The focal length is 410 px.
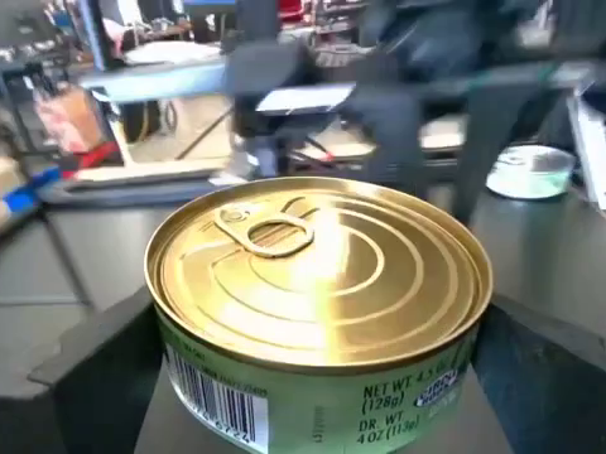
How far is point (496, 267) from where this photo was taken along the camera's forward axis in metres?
0.355

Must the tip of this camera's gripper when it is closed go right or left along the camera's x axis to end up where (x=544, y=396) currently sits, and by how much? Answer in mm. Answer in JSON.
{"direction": "right", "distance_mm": 41}

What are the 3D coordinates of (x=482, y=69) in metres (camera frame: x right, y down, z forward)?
(0.066, -0.058, 0.154)

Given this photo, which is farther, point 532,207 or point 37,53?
point 37,53

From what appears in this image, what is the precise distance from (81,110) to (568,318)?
2.958 m

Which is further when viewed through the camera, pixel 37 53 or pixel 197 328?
pixel 37 53

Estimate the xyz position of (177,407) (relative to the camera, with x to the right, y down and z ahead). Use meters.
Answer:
(-0.082, 0.118, 0.260)

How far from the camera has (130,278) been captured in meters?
0.400

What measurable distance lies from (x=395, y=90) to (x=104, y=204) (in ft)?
1.744

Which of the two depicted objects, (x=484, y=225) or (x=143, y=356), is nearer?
(x=143, y=356)

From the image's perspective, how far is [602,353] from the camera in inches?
2.77

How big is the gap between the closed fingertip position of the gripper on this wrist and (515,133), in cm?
10.4

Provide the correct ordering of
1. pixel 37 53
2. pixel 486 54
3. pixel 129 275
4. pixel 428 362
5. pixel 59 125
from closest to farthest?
pixel 428 362 < pixel 486 54 < pixel 129 275 < pixel 59 125 < pixel 37 53

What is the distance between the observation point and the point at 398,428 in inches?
3.24

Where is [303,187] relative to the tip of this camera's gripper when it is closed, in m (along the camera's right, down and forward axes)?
(-0.003, -0.033, 0.021)

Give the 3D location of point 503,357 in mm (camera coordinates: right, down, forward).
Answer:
(42, 28, 88)

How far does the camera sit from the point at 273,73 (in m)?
0.170

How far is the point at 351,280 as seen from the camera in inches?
3.81

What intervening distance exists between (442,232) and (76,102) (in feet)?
9.841

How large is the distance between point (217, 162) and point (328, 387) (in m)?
0.594

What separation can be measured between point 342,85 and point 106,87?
0.883 meters

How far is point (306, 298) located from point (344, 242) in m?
0.023

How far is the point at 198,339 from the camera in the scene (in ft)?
0.250

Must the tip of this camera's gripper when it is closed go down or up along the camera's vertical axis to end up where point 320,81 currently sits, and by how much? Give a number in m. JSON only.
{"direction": "up", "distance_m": 0.081}

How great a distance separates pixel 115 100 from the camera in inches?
35.22

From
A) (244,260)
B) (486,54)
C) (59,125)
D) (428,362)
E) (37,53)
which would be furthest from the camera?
(37,53)

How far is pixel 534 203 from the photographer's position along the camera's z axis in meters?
0.444
